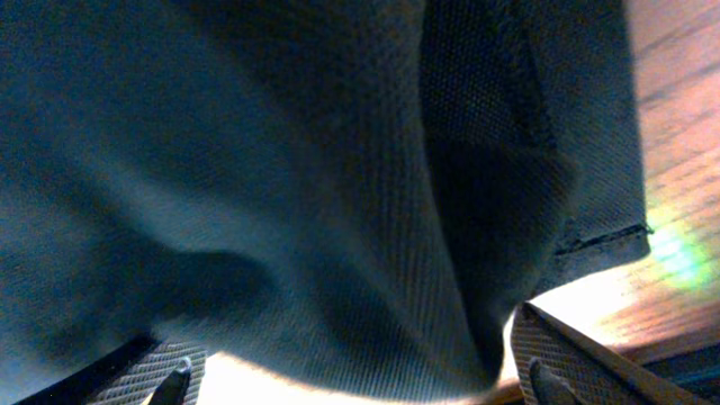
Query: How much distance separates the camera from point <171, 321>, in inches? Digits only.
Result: 3.2
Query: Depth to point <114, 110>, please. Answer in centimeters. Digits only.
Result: 6.4
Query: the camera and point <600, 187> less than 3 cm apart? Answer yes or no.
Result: No.
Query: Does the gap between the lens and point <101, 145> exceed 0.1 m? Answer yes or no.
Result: No.
